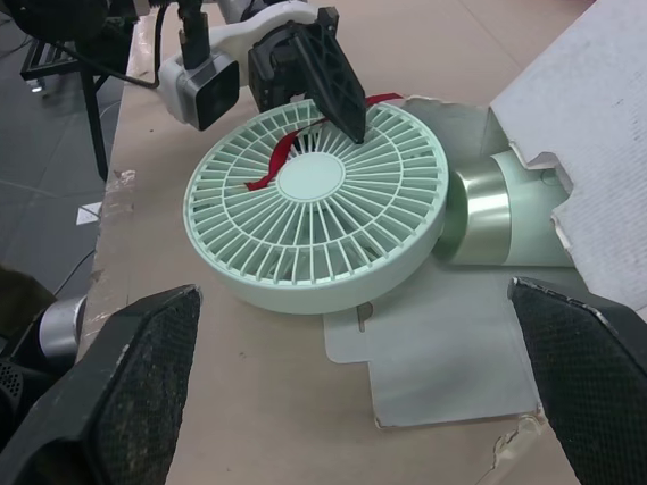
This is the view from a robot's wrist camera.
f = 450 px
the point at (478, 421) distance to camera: 21 centimeters
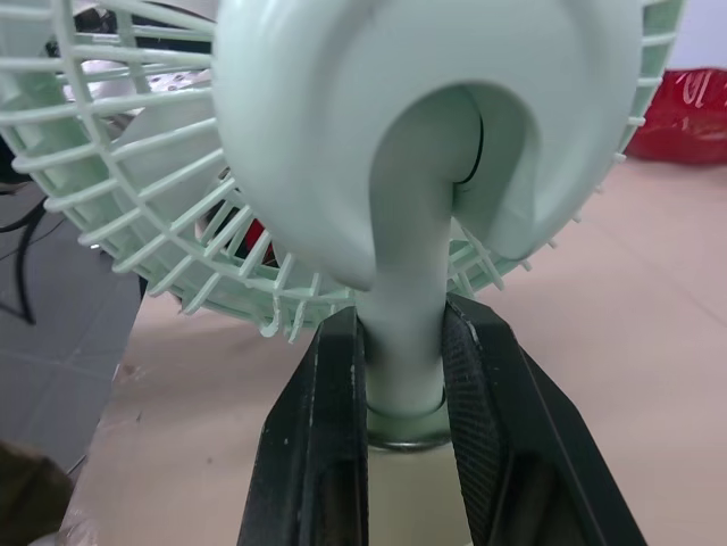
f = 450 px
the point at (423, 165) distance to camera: 6 centimeters
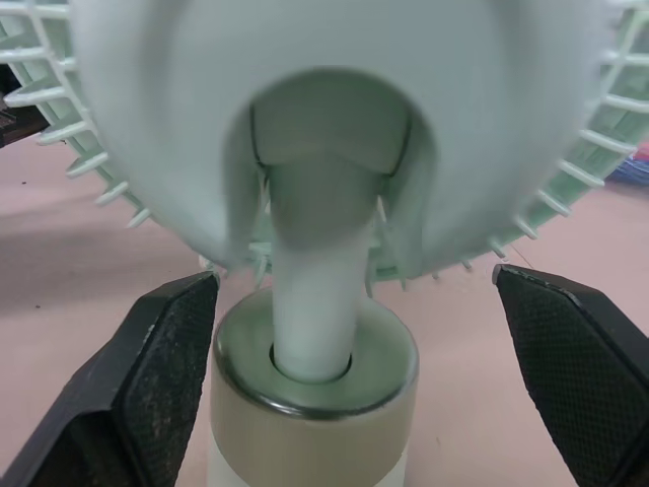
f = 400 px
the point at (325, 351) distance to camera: 10 centimeters
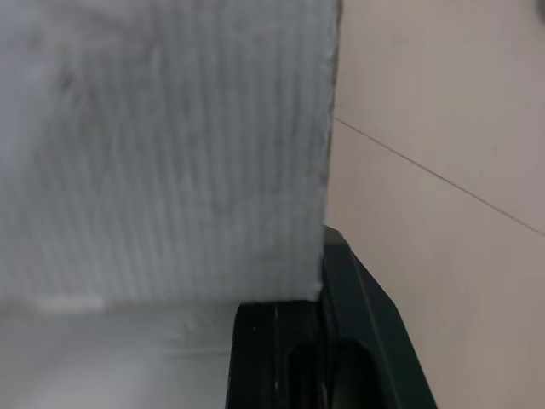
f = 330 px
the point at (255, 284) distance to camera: 6 centimeters
